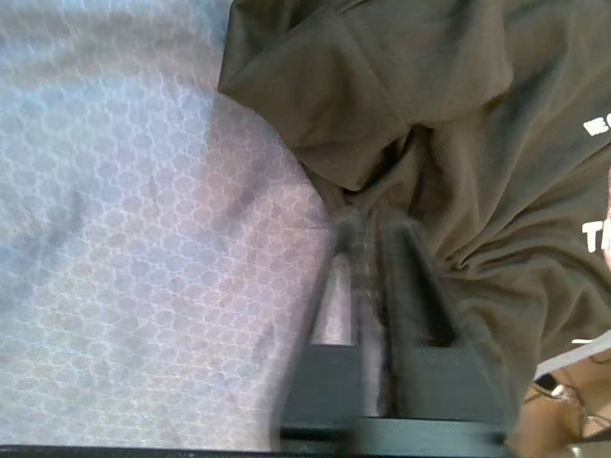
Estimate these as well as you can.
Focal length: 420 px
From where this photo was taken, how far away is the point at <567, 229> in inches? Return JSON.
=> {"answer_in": 9.2}
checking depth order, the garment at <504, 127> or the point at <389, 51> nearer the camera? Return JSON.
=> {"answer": "point at <389, 51>"}
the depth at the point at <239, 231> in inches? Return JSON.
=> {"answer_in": 7.5}
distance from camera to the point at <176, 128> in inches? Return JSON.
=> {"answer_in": 6.7}
